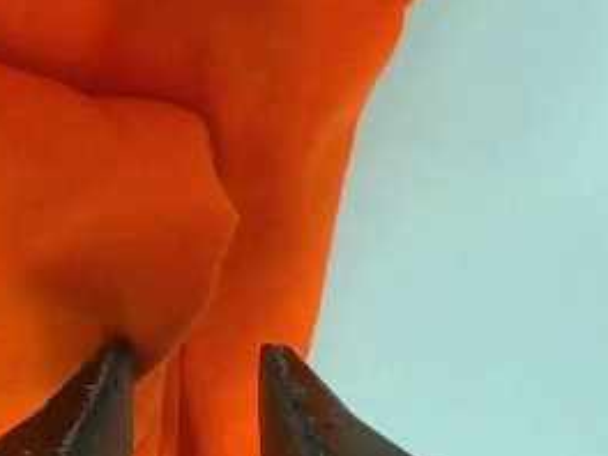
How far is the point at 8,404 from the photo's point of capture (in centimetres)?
15.2

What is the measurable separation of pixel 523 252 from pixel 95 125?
0.098 meters

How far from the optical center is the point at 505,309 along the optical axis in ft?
0.669

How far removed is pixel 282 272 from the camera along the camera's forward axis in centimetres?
17.9

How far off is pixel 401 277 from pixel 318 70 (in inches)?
2.24

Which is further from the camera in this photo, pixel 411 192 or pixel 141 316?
pixel 411 192

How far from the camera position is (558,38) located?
0.183m

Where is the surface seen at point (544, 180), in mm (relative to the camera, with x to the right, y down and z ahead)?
(49, -10, 193)

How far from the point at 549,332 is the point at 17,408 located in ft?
0.385

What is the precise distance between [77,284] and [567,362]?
118 mm

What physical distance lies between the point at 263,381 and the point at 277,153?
1.99 inches

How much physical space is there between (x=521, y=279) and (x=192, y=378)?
0.074m

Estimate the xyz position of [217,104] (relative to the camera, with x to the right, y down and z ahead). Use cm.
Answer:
(-1.6, -2.2, 16.3)

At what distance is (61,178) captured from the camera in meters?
0.144

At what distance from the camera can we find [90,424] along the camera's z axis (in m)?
0.102

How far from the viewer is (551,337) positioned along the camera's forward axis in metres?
0.207

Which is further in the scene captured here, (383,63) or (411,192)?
(411,192)

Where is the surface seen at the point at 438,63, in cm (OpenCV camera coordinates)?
(2.6, -3.2, 18.3)

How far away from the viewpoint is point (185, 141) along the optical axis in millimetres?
154

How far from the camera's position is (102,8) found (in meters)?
0.156
